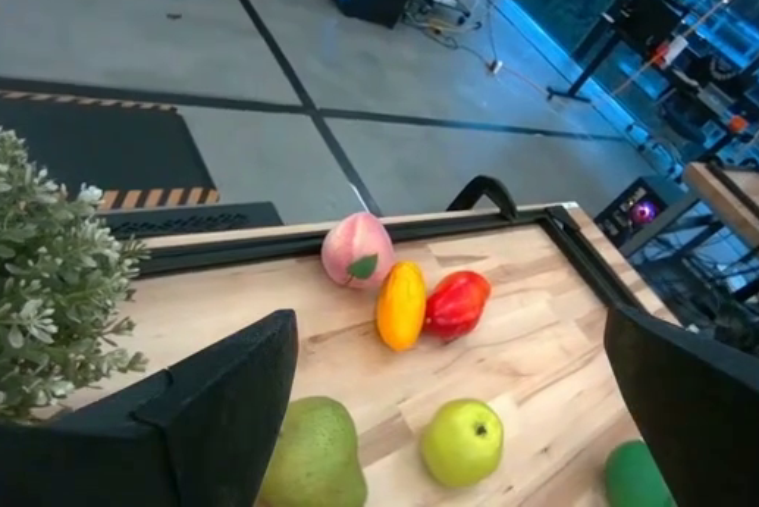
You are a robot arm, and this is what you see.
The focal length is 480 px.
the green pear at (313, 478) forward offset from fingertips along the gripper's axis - 0.154 metres.
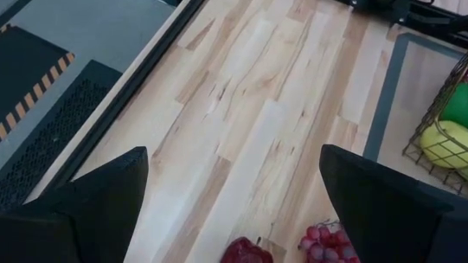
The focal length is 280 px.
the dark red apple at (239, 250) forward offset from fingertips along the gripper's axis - 0.200 metres.
